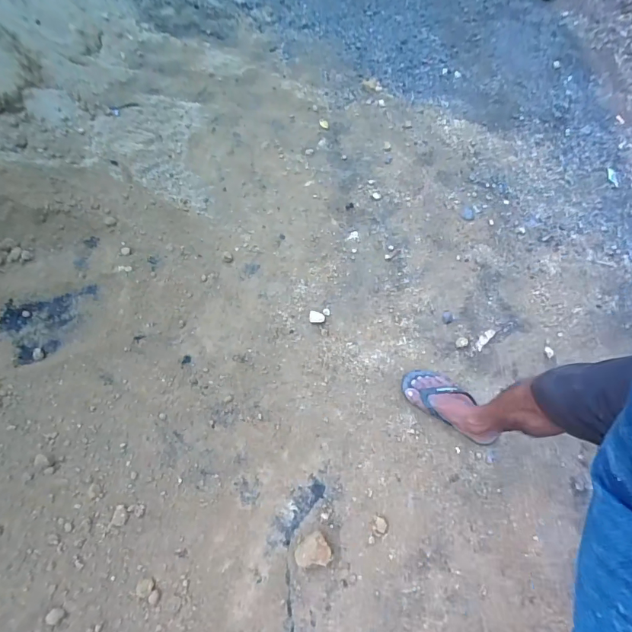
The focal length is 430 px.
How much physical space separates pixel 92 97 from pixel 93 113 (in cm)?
6.3

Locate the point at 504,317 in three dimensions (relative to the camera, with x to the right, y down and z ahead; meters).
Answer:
(0.542, 0.003, 1.223)

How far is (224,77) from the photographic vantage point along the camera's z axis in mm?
1591

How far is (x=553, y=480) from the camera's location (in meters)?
1.031

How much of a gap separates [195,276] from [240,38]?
3.540 feet

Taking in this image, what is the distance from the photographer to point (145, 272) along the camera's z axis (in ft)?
4.119

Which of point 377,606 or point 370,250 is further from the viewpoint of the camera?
point 370,250

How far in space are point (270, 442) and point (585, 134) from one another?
151.7cm

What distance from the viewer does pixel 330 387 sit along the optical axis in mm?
1136

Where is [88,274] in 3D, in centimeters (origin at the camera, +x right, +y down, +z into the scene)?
(-65.7, -12.0, 123.0)

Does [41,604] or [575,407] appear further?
[41,604]

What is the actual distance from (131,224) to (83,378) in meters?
0.491

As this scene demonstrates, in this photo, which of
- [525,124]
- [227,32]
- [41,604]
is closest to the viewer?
[41,604]

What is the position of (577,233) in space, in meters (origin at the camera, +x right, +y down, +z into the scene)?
(0.818, -0.259, 1.331)

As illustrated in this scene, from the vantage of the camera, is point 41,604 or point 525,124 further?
point 525,124

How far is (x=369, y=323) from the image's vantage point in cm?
121.4

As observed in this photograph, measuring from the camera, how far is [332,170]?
4.693 ft

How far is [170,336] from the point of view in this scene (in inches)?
46.32

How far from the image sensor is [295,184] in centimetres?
141.9

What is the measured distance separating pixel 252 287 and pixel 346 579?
0.778m

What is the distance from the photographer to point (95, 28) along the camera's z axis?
1555mm

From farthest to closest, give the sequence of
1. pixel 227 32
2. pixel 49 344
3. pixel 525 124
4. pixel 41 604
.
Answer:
1. pixel 227 32
2. pixel 525 124
3. pixel 49 344
4. pixel 41 604

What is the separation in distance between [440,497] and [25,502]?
0.950 m
